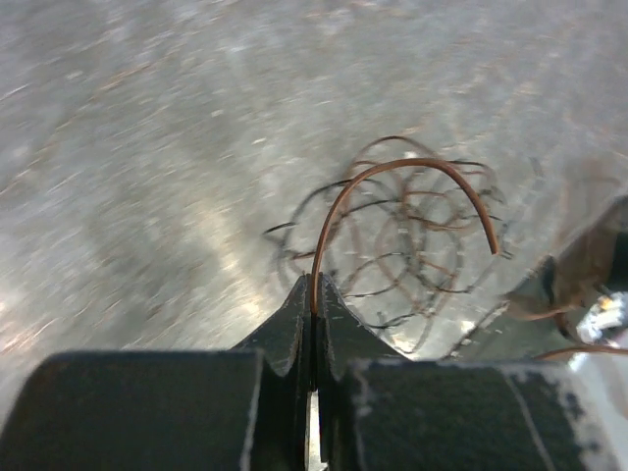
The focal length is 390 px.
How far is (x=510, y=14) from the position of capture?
0.326 metres

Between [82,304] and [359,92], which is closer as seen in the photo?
[82,304]

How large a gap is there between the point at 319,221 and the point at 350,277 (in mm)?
42

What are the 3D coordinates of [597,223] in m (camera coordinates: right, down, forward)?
(0.299, -0.014, 0.411)

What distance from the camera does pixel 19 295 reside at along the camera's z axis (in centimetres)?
15.6

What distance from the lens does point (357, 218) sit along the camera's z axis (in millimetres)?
245

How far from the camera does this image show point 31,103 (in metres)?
0.157

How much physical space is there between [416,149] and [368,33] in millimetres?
82

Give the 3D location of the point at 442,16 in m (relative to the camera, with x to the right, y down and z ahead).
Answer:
(0.090, -0.163, 0.281)

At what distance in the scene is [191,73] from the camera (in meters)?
0.190

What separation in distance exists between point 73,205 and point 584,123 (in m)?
0.458

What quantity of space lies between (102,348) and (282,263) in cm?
9.7

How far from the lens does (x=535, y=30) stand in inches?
13.58

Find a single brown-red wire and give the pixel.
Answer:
(393, 165)

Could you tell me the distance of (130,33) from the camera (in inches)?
6.88

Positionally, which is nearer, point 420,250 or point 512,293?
point 420,250

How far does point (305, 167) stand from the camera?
22.5 cm

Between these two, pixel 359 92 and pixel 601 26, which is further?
pixel 601 26
